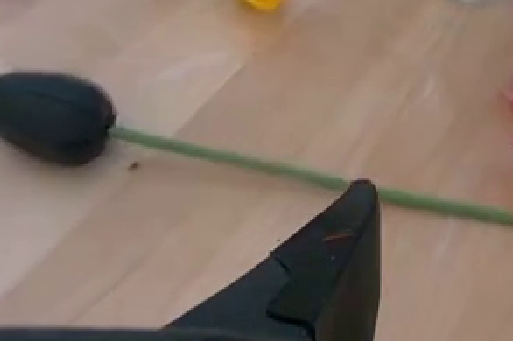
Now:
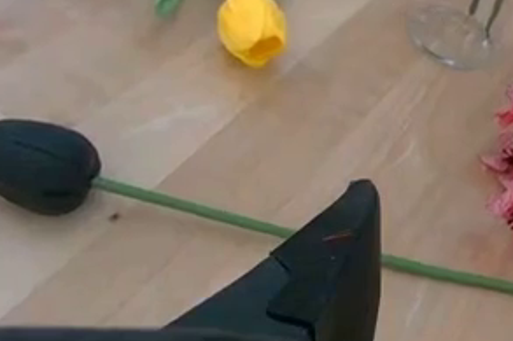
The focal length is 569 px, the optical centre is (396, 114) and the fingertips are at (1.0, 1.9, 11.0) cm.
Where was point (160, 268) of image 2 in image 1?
[181, 218]
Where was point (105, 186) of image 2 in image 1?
[123, 135]
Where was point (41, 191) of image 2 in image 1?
[59, 142]
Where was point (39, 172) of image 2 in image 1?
[55, 123]
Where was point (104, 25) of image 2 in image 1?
out of view
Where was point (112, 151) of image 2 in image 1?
[128, 100]
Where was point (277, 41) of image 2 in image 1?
out of view
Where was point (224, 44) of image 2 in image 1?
out of view
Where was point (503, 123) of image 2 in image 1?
out of view
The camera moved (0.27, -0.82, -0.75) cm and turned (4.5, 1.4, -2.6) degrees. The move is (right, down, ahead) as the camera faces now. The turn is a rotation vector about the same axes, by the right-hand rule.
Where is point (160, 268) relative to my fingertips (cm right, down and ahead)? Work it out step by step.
In image 1: (181, 218)
Lens distortion: small, but the point shifts too little to triangulate reliably
Estimated depth ≈ 22.4 cm
Right of the camera = (x - centre x) * depth / focal length = (160 - 396) * 22.4 / 569 = -9.3 cm
Down from the camera = (y - centre y) * depth / focal length = (268 - 114) * 22.4 / 569 = 6.1 cm
From the fingertips = (right, down, depth) - fingertips = (-9.3, 6.1, 22.4) - (1.0, 1.9, 11.0) = (-10.3, 4.2, 11.4) cm
Between the fingers? no
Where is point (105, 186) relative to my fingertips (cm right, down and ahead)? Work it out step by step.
In image 1: (123, 135)
Lens distortion: small, but the point shifts too little to triangulate reliably
Estimated depth ≈ 23.0 cm
Right of the camera = (x - centre x) * depth / focal length = (105 - 396) * 23.0 / 569 = -11.8 cm
Down from the camera = (y - centre y) * depth / focal length = (186 - 114) * 23.0 / 569 = 2.9 cm
From the fingertips = (right, down, depth) - fingertips = (-11.8, 2.9, 23.0) - (1.0, 1.9, 11.0) = (-12.8, 1.0, 12.0) cm
Between the fingers? no
